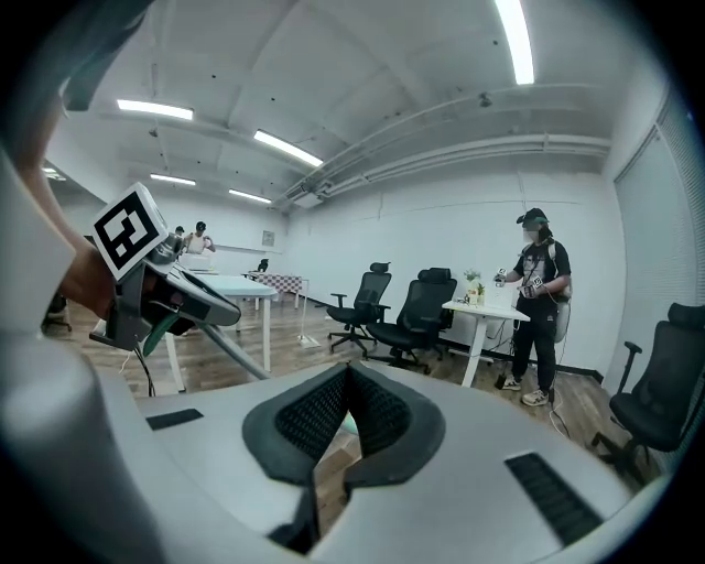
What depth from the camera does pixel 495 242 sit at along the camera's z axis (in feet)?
5.951

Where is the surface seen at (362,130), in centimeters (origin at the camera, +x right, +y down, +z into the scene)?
(22.5, -279.1, 249.0)

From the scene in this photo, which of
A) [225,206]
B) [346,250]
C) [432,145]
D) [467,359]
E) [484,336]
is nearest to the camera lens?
[484,336]

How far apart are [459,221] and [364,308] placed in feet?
6.292

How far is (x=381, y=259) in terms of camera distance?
3.087 meters

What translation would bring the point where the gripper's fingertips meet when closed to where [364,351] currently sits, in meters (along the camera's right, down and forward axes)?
(0.154, 0.757, 1.664)

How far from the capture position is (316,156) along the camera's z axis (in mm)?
2422

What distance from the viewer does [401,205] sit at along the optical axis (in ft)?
9.368

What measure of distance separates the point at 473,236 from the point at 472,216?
12.04 inches

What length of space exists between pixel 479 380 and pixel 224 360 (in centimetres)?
250.7

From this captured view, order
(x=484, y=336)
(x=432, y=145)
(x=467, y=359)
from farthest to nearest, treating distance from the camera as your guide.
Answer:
1. (x=432, y=145)
2. (x=467, y=359)
3. (x=484, y=336)

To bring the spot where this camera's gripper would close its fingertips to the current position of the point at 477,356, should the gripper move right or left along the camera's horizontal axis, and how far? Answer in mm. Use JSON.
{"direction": "right", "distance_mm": 935}

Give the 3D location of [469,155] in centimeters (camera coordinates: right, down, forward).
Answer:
(161.2, -168.0, 165.5)

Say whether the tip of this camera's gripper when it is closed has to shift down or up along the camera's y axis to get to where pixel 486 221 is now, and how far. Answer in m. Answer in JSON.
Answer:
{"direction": "up", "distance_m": 0.866}

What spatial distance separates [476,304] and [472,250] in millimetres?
1257

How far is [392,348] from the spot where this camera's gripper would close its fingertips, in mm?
1472

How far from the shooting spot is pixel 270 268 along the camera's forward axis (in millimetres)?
5610

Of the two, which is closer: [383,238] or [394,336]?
[394,336]

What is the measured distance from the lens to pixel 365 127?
95.05 inches

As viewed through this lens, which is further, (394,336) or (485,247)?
(485,247)

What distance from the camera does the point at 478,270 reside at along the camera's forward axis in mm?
1966

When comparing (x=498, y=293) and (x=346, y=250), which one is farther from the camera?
(x=346, y=250)

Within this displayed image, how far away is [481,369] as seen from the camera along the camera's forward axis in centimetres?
144.5

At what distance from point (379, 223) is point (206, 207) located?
5.183m

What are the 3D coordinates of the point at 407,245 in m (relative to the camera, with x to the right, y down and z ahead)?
(0.966, -0.596, 2.750)

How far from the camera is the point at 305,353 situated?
1718 mm

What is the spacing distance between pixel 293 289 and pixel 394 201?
272.7cm
